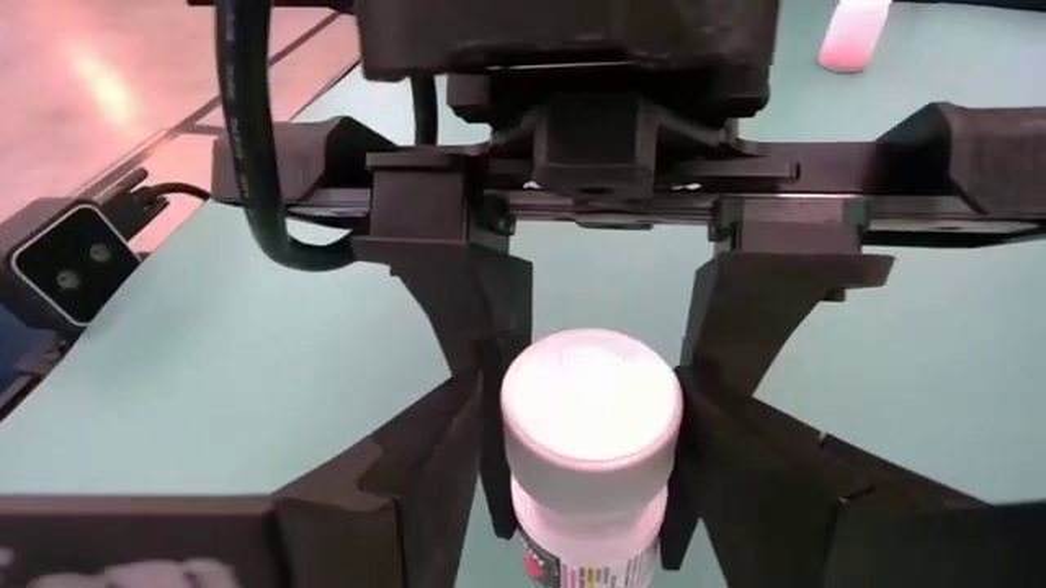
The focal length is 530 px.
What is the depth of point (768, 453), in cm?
7.0
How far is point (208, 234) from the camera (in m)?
0.281
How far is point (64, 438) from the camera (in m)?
0.200
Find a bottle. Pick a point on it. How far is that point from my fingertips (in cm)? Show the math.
Where the fingertips would meet: pixel (576, 386), depth ~ 10.9 cm
Bottle: pixel (590, 386), depth ~ 10.1 cm
Forward = object depth - fingertip depth = 10.1 - 10.9 = -0.8 cm
Right of the fingertips ~ 0.2 cm
Down from the fingertips ~ -0.1 cm
Distance = sqrt(forward**2 + right**2 + down**2) = sqrt((-0.8)**2 + 0.2**2 + (-0.1)**2) = 0.8 cm
